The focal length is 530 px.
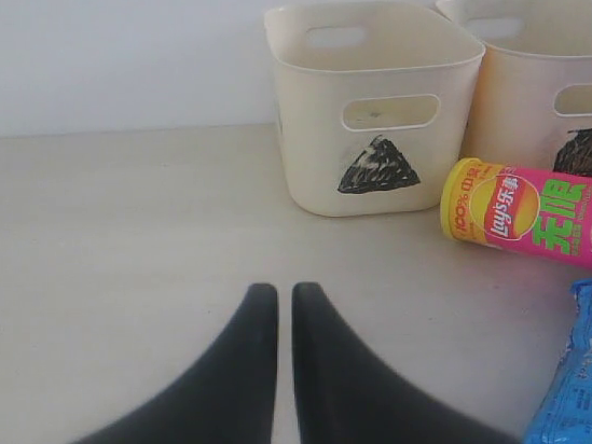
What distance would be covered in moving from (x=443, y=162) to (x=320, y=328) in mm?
401

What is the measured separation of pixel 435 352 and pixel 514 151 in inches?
8.39

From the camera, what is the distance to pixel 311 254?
0.45m

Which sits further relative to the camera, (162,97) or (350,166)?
(162,97)

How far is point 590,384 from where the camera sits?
266 millimetres

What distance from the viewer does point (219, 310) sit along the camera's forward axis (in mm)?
394

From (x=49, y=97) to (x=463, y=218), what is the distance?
51.6cm

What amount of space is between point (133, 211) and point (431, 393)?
0.32m

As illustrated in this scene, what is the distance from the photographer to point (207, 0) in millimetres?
595

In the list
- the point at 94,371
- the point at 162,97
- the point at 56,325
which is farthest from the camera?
the point at 162,97

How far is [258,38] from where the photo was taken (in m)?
0.63

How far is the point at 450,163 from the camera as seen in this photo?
0.47m

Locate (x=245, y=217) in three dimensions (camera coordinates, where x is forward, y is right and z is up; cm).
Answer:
(50.1, -4.8, 0.5)

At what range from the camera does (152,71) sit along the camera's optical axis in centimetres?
63.7

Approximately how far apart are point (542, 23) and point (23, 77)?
0.61 m

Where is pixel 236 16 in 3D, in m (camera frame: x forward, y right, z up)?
(0.609, -0.069, 0.239)

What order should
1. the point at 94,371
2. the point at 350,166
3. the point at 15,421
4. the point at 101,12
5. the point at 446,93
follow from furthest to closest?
the point at 101,12 > the point at 350,166 > the point at 446,93 > the point at 94,371 > the point at 15,421

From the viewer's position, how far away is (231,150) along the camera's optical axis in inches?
24.48

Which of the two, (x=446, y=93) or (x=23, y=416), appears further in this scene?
(x=446, y=93)

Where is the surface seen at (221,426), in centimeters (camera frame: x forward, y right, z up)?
(6.2, -0.8, -2.3)

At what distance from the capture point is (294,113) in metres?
0.44

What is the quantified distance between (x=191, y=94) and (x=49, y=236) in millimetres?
265
